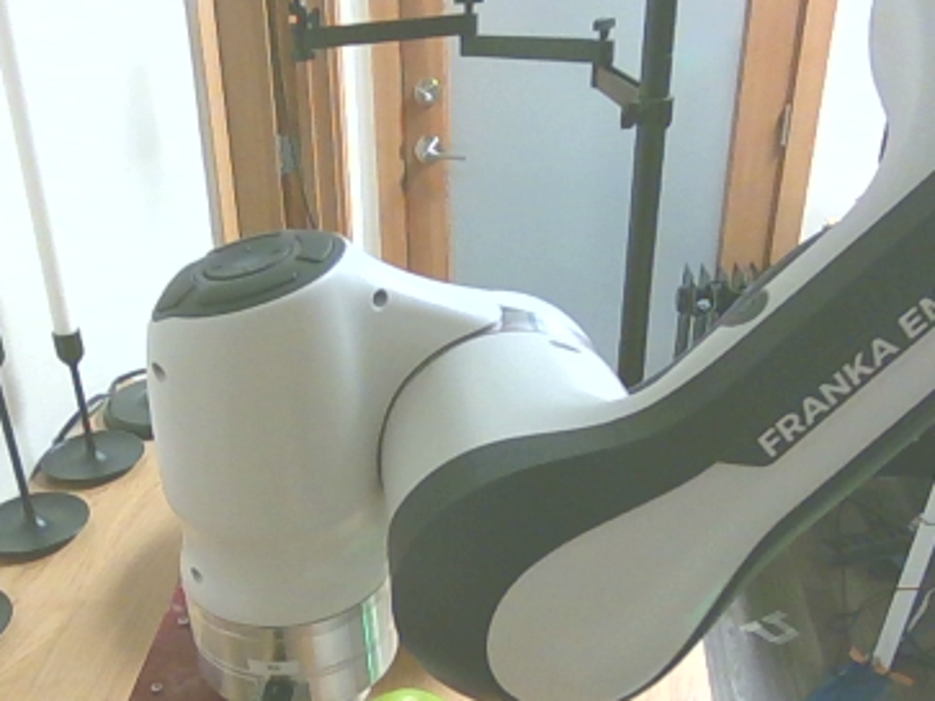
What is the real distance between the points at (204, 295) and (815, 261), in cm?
18.6
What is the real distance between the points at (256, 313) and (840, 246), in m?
0.171
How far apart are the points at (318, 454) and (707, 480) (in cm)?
13.0
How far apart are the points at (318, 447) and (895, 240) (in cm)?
18.1
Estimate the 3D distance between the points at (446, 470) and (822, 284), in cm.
11.4
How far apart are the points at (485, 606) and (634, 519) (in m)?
0.047
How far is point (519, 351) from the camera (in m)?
0.347
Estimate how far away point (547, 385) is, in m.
0.325
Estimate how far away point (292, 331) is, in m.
0.333
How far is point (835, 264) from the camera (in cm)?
27.4
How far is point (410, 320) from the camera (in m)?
0.358
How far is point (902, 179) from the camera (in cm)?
27.6
